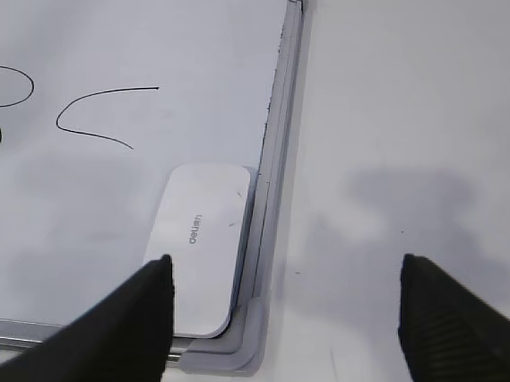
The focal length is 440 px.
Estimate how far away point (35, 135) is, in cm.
39.9
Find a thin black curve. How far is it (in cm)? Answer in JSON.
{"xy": [138, 89], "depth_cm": 43.3}
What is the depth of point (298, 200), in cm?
36.6
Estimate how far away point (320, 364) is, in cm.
29.3
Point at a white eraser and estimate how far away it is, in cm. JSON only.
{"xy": [200, 220], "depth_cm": 30.5}
